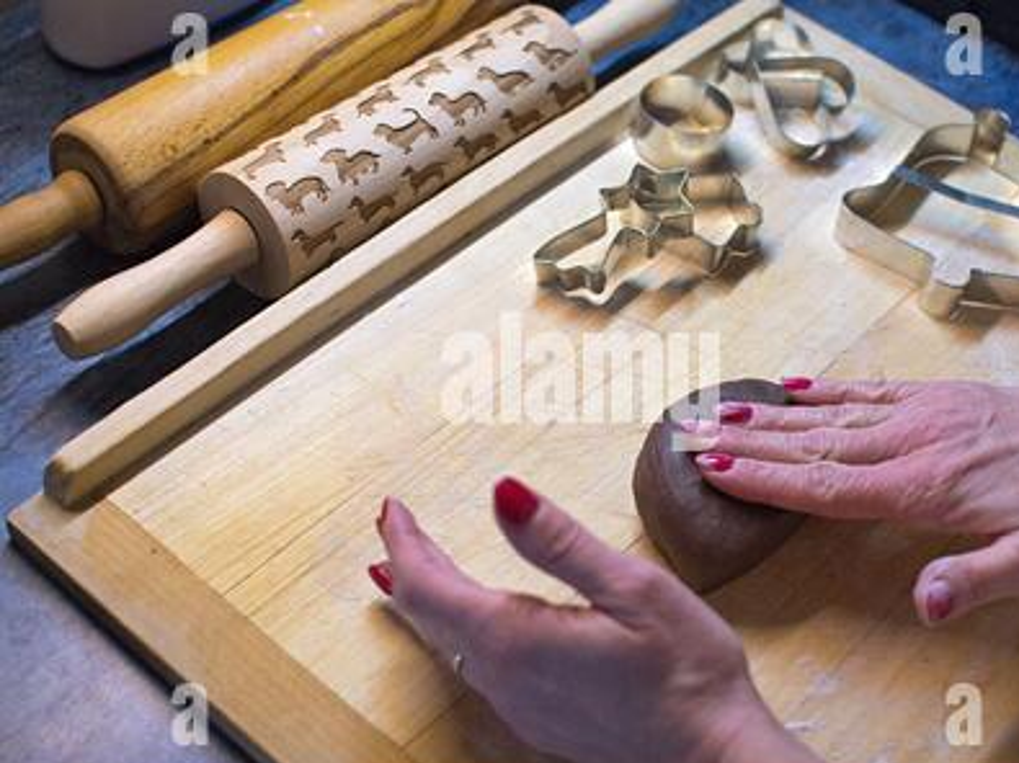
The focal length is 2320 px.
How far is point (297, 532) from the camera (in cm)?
87.1
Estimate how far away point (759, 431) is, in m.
0.87
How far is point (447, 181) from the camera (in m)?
1.00
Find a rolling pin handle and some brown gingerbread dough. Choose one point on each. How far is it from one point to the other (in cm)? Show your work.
Rolling pin handle: at (156, 287), depth ≈ 92.5 cm
Brown gingerbread dough: at (700, 506), depth ≈ 84.4 cm
Difference in the image plane ≈ 22.9 cm
Depth difference = 92.5 - 84.4 = 8.1 cm
Straight-line distance = sqrt(difference in the image plane^2 + depth difference^2) = sqrt(22.9^2 + 8.1^2) = 24.3 cm
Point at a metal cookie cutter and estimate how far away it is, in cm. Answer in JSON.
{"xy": [929, 184], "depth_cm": 99.0}
